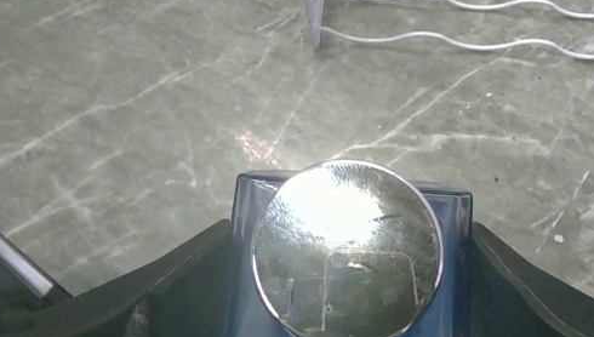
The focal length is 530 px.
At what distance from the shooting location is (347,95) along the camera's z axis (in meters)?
0.43

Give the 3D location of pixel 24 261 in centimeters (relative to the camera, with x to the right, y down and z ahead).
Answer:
(-20.2, 7.0, 42.4)

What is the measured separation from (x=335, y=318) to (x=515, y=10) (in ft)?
1.38

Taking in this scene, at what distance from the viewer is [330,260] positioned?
0.322 ft

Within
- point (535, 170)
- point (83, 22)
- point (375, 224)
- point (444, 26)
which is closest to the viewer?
point (375, 224)

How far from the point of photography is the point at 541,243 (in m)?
0.38

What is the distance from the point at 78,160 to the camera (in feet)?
1.45

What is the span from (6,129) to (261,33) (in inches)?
8.63

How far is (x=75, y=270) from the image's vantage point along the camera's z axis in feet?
1.38

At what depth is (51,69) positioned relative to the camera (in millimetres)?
468

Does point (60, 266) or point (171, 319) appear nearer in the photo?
point (171, 319)

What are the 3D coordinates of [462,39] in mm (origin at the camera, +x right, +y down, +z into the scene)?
(142, -110, 434)

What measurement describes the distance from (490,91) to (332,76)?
5.19 inches

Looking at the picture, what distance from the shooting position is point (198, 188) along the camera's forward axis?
16.76 inches

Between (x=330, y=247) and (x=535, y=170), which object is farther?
(x=535, y=170)

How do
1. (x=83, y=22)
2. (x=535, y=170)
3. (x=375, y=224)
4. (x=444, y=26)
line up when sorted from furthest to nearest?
(x=83, y=22), (x=444, y=26), (x=535, y=170), (x=375, y=224)

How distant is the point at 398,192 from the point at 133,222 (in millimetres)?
359

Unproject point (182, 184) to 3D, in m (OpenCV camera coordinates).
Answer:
(-0.088, 0.013, 0.428)

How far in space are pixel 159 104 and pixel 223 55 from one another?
67mm

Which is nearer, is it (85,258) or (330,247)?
(330,247)

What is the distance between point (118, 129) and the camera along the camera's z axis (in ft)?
1.47

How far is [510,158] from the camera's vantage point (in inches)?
15.86
